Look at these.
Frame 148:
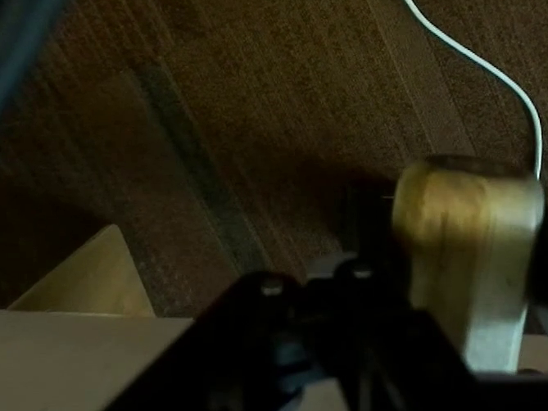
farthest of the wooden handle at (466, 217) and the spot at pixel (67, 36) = The spot at pixel (67, 36)
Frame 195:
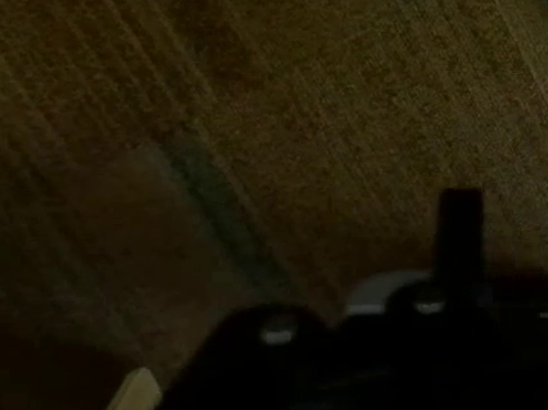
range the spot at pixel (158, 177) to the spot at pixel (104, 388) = 25 centimeters
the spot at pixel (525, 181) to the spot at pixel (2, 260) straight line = 55 centimeters
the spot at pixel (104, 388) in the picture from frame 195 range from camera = 111 centimeters
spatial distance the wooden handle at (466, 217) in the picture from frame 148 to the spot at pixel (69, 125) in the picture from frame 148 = 92 centimeters
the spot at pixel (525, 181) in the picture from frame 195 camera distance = 100 centimeters
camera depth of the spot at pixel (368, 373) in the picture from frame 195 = 12 centimeters
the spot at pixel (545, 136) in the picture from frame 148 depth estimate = 99 centimeters
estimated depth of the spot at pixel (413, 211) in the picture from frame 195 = 102 centimeters
